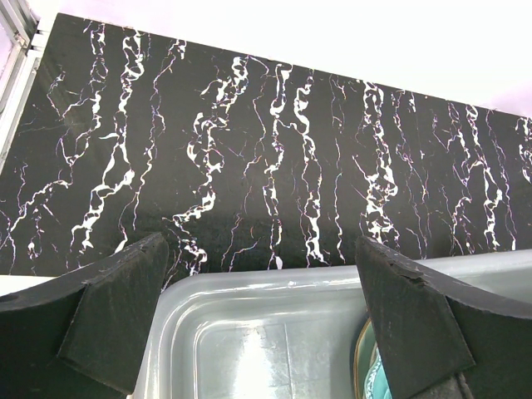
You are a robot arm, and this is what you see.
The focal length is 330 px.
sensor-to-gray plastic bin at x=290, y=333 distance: 396 millimetres
